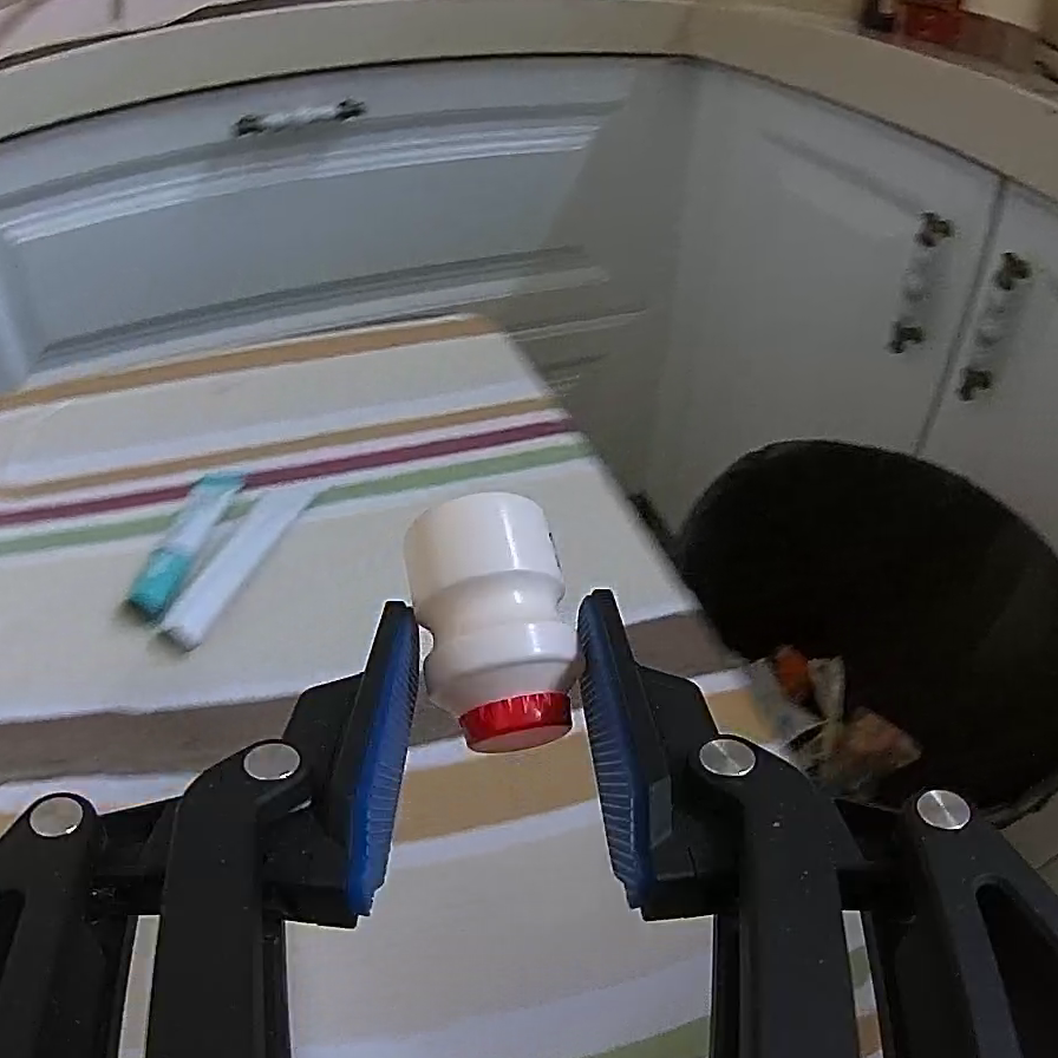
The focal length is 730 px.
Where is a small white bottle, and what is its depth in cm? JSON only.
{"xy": [488, 602], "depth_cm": 10.9}
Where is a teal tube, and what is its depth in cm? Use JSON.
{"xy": [187, 537], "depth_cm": 27.3}
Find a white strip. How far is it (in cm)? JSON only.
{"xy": [240, 567], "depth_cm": 26.3}
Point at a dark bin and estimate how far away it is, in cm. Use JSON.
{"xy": [960, 573], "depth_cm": 41.7}
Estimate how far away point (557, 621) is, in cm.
11.0
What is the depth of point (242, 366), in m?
0.394
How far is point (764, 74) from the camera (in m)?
0.573
